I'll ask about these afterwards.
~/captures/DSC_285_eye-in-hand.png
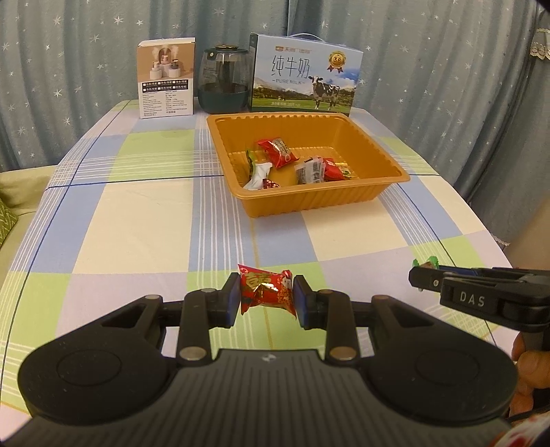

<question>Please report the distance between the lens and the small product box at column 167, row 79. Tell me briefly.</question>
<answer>Depth: 0.487 m.</answer>
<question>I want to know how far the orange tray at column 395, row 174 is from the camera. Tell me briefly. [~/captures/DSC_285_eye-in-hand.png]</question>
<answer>Around 0.362 m.</answer>
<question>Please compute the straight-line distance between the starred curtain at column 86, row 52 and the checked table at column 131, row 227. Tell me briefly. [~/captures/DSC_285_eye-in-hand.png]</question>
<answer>Roughly 0.701 m.</answer>
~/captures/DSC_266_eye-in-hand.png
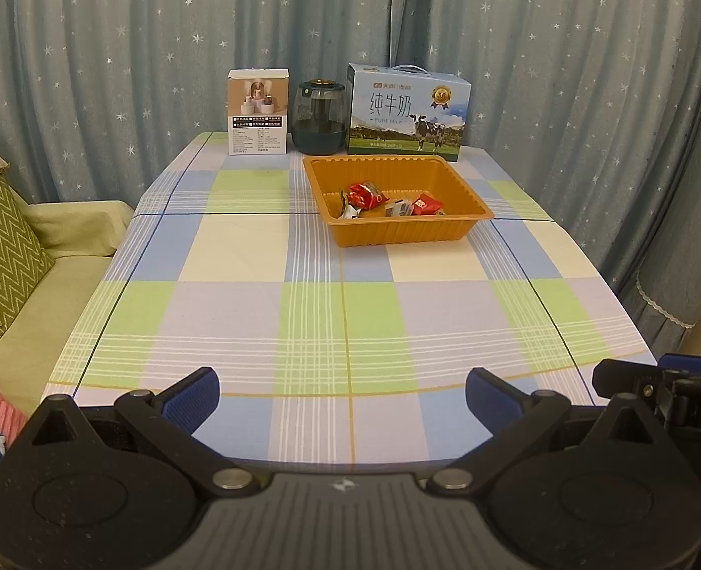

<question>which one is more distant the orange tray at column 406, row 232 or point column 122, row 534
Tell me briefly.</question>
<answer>Farther: the orange tray at column 406, row 232</answer>
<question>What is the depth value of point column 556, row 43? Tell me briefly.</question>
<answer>0.817 m, roughly.</answer>
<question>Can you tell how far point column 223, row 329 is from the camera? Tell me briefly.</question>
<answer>Around 0.416 m.</answer>
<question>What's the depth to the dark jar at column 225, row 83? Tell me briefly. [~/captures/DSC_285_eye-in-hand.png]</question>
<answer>I'd say 0.520 m.</answer>
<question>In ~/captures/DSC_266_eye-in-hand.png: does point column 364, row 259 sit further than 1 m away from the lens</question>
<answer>No</answer>
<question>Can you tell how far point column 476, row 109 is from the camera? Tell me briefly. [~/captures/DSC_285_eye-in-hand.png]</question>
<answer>0.816 m from the camera.</answer>
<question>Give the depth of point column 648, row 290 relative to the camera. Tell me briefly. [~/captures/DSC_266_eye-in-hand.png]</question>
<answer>The depth is 1.170 m.</answer>
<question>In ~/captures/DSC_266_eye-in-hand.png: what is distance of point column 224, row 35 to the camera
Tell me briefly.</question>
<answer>The camera is 0.780 m from point column 224, row 35.</answer>
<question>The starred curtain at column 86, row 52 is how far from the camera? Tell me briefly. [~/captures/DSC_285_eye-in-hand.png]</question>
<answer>The depth is 0.521 m.</answer>
